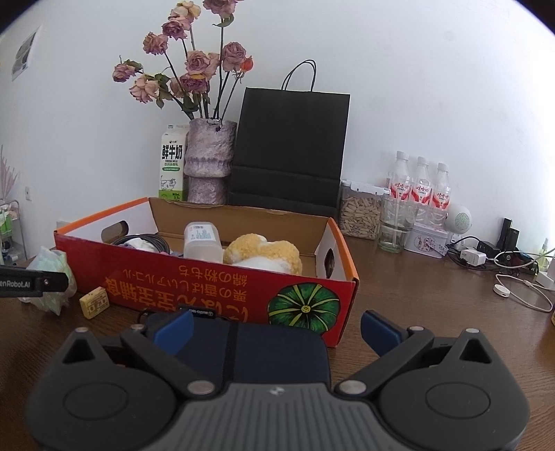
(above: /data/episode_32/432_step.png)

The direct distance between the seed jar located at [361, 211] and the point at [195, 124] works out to 44.8 centimeters.
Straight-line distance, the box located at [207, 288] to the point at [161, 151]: 56.5 centimeters.
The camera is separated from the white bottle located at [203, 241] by 25.6 centimeters.
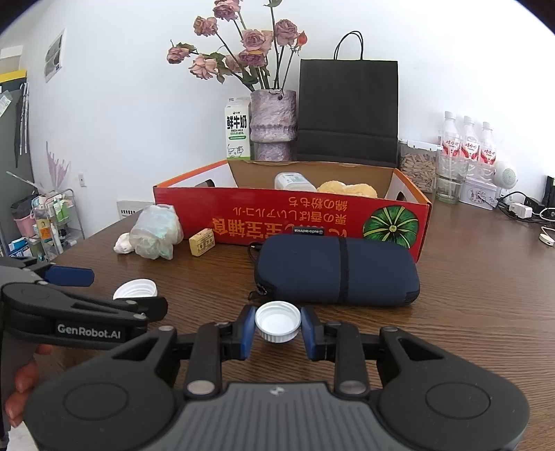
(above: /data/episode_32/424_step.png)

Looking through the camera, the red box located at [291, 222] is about 27.0 centimeters away.
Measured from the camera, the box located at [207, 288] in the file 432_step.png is 20.8 centimeters away.
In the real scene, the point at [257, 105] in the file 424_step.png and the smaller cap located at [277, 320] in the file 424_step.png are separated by 63.8 centimeters, point to point.
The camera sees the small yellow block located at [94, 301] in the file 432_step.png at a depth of 20.6 centimeters.
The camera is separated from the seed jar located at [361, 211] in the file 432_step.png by 56.4 centimeters.
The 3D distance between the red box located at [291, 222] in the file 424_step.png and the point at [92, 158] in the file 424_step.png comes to 142.4 centimeters.
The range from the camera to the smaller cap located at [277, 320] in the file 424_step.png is 13.7 centimeters.
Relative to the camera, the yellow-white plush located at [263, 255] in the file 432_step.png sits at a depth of 27.6 centimeters.
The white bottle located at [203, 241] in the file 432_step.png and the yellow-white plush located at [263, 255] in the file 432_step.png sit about 6.6 centimeters from each other.
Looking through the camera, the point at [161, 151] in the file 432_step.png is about 61.2 centimeters away.
